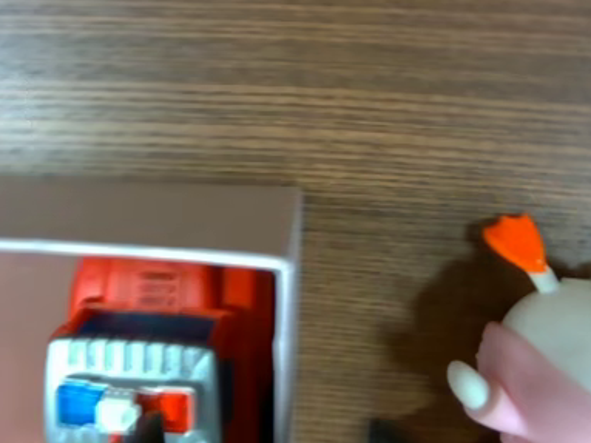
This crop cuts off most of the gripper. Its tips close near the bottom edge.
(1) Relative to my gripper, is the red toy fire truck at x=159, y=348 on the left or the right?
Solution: left
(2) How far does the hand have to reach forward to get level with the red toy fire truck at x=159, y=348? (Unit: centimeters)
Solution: 1.6 cm
